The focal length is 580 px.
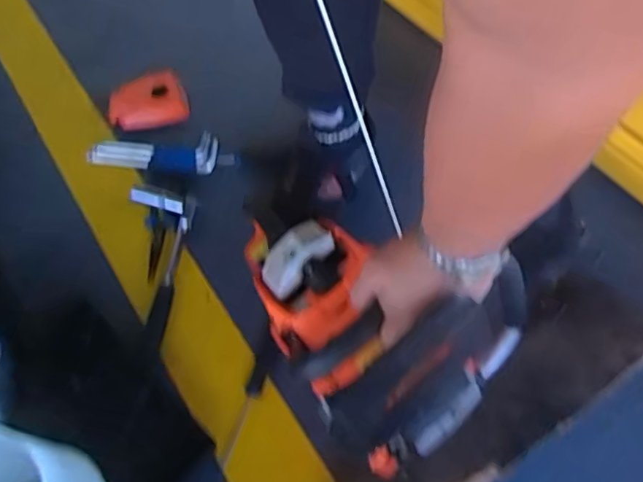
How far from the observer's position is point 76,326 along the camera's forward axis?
0.82 m

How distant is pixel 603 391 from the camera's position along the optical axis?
2.257ft

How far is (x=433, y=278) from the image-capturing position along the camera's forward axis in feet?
1.53

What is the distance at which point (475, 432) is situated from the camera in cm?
69.3

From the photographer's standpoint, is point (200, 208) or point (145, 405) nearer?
point (145, 405)

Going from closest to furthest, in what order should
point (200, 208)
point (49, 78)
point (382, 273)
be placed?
point (382, 273) → point (200, 208) → point (49, 78)

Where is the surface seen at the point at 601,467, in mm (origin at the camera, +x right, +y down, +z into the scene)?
(310, 247, 677)

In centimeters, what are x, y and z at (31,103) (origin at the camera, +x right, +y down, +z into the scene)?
(-56.8, -27.2, 112.0)

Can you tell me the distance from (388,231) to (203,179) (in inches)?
11.81

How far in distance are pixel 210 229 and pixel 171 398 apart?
0.810 feet

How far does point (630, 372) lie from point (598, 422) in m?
0.07

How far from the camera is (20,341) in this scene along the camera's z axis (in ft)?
2.55

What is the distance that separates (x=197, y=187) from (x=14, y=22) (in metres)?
0.63

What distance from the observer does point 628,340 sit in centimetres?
72.1

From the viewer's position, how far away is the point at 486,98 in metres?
0.28

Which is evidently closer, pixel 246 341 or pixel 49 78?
pixel 246 341

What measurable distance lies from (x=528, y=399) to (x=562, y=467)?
7.6cm

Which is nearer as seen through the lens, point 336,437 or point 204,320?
point 336,437

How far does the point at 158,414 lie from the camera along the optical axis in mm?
727

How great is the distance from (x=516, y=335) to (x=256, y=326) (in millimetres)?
338

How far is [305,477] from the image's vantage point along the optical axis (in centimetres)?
71.7

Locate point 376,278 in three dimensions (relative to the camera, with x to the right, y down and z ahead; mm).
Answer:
(47, 29, 497)

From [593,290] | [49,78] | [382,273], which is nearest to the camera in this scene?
[382,273]
